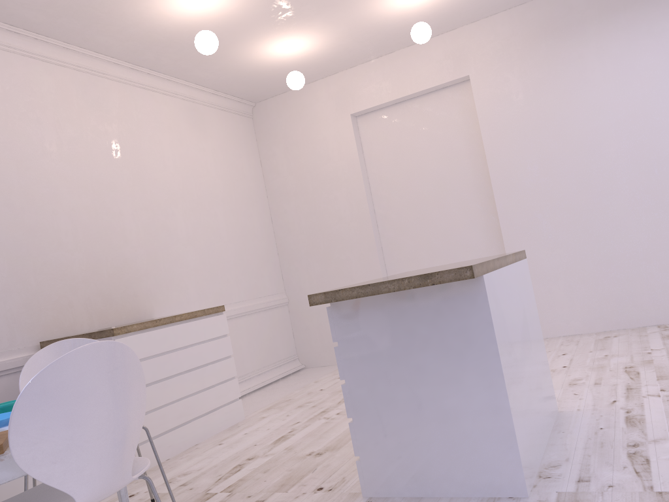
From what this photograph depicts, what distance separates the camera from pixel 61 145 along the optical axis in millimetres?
4101

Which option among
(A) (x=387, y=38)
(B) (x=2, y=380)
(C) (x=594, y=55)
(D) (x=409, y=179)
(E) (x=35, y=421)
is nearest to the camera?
(E) (x=35, y=421)

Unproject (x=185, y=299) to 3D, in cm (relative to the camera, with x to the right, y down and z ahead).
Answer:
(-127, 41, 492)

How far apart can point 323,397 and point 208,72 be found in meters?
3.05

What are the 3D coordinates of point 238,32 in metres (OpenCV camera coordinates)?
(-0.76, -1.73, 4.58)

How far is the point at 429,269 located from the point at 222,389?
6.81 ft

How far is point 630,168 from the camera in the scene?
15.7 feet

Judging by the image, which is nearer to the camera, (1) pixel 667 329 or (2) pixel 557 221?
(1) pixel 667 329

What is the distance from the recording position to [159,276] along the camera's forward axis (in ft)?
15.4

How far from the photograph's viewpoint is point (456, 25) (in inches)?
209

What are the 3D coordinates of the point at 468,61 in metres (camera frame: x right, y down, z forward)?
(1.23, -1.74, 5.32)

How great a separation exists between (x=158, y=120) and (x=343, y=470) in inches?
140

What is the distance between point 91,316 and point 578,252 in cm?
393

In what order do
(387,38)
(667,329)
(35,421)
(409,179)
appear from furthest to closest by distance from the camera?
(409,179) → (387,38) → (667,329) → (35,421)

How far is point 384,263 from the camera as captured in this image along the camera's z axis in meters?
5.93

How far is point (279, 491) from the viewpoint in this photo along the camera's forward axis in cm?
258

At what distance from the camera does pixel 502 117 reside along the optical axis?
205 inches

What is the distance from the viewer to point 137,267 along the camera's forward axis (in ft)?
14.8

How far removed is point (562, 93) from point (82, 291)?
4.17 metres

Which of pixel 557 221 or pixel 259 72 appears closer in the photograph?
pixel 557 221

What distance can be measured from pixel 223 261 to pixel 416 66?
2.62 metres

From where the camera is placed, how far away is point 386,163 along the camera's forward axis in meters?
5.87

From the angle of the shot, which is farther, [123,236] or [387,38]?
[387,38]
